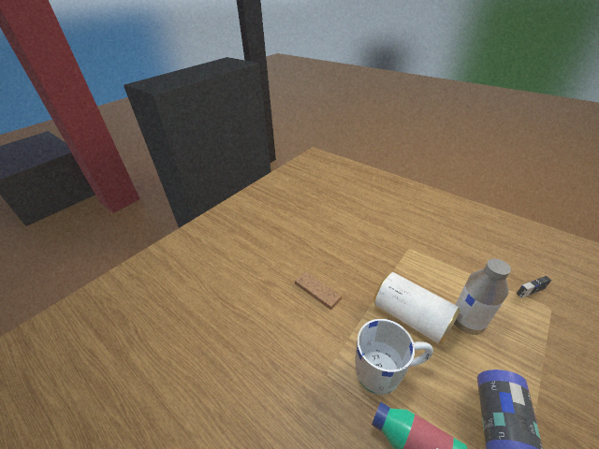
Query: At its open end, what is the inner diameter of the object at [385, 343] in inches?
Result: 2.8
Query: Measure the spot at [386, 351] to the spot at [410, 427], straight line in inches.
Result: 4.7
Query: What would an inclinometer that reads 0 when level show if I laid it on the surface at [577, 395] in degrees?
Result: 0
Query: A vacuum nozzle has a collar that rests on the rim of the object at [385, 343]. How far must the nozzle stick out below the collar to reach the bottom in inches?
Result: 3.2
